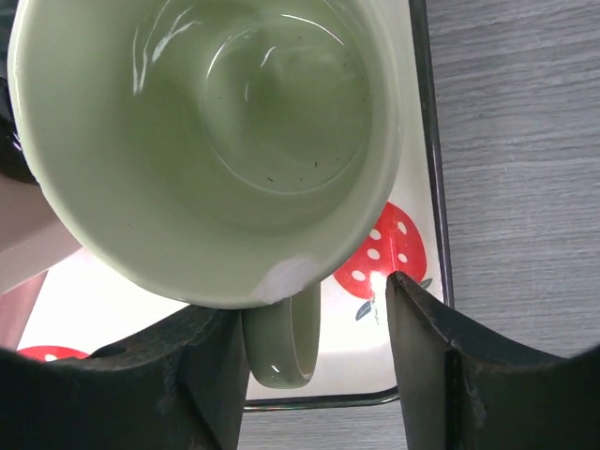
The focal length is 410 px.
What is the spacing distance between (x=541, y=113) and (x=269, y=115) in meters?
0.11

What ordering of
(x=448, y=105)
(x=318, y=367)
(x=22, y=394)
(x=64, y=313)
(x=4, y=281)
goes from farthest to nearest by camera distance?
(x=64, y=313), (x=318, y=367), (x=448, y=105), (x=4, y=281), (x=22, y=394)

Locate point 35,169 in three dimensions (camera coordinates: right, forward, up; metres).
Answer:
(-0.059, 0.094, 0.012)

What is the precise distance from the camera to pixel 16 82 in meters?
0.09

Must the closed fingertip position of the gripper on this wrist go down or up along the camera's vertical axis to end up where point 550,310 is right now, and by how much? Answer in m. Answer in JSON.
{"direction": "down", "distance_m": 0.020}

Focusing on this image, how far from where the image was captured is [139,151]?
119mm

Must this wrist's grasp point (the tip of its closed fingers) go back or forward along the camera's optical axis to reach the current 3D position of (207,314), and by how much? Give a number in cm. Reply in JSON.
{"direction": "back", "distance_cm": 4.9}

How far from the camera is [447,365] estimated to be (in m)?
0.07

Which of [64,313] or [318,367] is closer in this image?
[318,367]

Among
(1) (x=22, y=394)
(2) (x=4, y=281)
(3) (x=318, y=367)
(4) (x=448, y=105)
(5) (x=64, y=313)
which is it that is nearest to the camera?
(1) (x=22, y=394)

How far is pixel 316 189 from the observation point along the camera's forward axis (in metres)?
0.14

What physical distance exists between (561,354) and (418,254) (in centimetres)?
8.8

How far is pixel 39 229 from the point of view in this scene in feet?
0.43

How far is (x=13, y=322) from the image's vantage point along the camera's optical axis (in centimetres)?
17.0

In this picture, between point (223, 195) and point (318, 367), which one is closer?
point (223, 195)

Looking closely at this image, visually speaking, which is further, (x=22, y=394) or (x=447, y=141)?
(x=447, y=141)

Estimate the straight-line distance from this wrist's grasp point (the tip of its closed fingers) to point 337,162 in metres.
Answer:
0.04

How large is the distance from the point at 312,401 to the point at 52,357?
14.9 cm

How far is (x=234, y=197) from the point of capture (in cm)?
13.8

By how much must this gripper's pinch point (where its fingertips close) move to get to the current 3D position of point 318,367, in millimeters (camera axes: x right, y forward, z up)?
(1, 50, -50)

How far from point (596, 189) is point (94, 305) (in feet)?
0.80

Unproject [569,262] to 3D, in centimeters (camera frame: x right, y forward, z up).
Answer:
(11.9, 16.9, -1.7)

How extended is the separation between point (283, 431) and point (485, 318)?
4.98 inches

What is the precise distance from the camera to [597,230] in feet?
0.53

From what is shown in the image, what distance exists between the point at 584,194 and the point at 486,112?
5.4cm

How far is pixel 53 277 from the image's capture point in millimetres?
218

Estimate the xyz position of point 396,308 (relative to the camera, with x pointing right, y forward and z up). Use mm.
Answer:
(28, 116, -24)
